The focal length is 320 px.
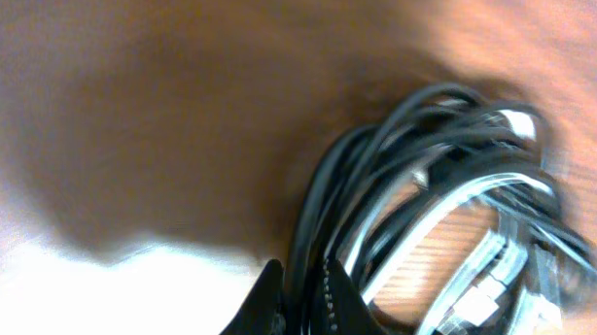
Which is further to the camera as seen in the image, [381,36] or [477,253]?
[477,253]

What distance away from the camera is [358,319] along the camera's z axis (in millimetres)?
60

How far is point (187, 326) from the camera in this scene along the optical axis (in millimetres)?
102

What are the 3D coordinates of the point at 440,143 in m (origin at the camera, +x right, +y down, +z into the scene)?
(0.047, -0.008, 0.102)

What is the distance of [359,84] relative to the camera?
9.2 cm

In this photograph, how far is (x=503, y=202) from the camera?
12.0cm

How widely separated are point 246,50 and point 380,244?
7.5 centimetres

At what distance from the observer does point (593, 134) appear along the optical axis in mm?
136

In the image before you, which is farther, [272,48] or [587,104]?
[587,104]

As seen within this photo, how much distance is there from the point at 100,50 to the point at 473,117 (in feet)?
0.358

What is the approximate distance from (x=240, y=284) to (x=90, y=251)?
44 millimetres

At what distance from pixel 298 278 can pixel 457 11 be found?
92 mm

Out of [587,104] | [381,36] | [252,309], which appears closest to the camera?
[252,309]

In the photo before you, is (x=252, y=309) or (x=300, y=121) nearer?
(x=252, y=309)

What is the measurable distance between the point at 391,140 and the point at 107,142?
77 millimetres

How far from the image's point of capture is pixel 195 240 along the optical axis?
0.303 ft

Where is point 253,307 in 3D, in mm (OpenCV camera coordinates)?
(-9, 29, 66)

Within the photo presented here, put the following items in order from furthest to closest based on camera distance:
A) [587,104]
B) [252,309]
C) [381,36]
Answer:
[587,104]
[381,36]
[252,309]

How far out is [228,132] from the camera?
0.085 meters

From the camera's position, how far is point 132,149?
0.078m

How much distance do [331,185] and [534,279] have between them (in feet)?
0.377

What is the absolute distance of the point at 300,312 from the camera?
0.084 meters

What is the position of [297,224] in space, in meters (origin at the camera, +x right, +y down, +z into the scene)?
(0.000, 0.017, 0.095)
